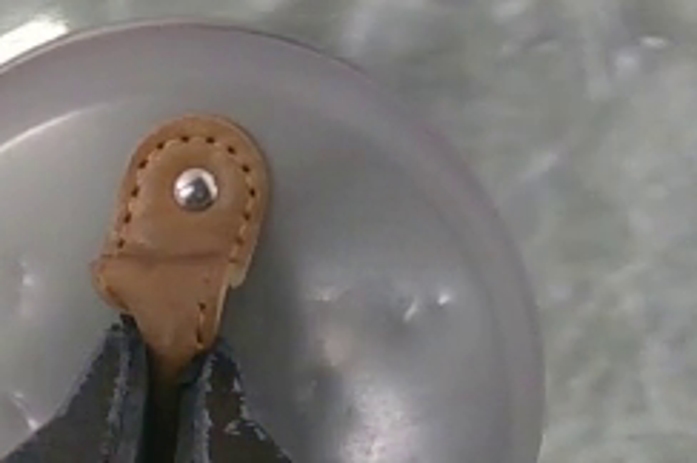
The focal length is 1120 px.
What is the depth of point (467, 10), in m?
0.315
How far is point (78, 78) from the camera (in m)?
0.154
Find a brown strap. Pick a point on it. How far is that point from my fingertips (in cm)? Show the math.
Where the fingertips would meet: pixel (180, 357), depth ≈ 14.9 cm
Brown strap: pixel (192, 190), depth ≈ 14.7 cm
Forward = object depth - fingertip depth = 14.7 - 14.9 = -0.2 cm
Right of the fingertips ≈ 0.2 cm
Down from the fingertips ≈ -2.2 cm
Straight-line distance = √(forward² + right² + down²) = √((-0.2)² + 0.2² + (-2.2)²) = 2.2 cm
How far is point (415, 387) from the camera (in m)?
0.152
